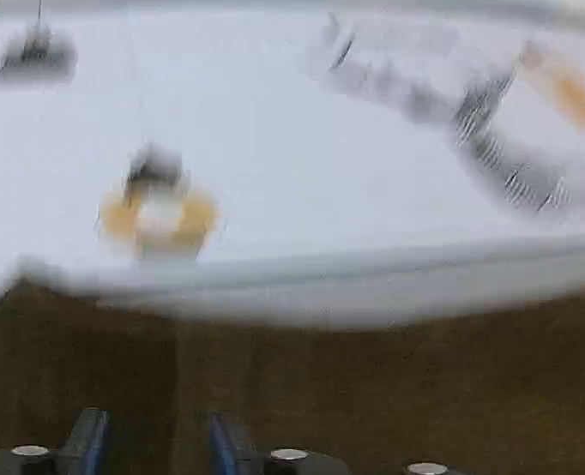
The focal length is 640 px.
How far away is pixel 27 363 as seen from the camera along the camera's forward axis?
0.203 m

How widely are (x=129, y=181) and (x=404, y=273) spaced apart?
0.152 metres

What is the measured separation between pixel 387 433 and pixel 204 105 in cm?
26.0

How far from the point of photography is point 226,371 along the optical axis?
0.666 feet

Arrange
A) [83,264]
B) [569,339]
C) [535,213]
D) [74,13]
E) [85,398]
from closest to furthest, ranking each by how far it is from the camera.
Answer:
[85,398] < [569,339] < [83,264] < [535,213] < [74,13]

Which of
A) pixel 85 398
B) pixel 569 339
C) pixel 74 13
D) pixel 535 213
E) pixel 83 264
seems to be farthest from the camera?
pixel 74 13

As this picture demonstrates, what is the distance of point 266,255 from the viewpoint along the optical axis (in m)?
0.312

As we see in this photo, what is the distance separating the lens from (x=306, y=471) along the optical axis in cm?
9.9

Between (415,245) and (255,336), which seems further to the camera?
(415,245)

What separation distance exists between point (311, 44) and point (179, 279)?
26.7cm

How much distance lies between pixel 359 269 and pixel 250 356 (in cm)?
12.1

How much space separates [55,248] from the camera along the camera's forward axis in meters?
0.291

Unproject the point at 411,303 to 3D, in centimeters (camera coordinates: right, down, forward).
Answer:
(5.8, 3.1, 30.7)

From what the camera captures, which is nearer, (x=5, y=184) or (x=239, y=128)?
(x=5, y=184)

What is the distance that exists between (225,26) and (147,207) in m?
0.222

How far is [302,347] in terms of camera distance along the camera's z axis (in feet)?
0.703

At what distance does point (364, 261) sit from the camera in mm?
322

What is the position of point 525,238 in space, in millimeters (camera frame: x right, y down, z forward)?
(139, 0, 362)

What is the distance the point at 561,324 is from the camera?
0.236m

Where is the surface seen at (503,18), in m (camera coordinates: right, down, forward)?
(0.224, -0.223, 0.610)

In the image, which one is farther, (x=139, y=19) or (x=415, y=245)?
(x=139, y=19)

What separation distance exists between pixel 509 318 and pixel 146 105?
25.7cm

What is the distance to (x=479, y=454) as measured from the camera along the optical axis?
20.0 centimetres
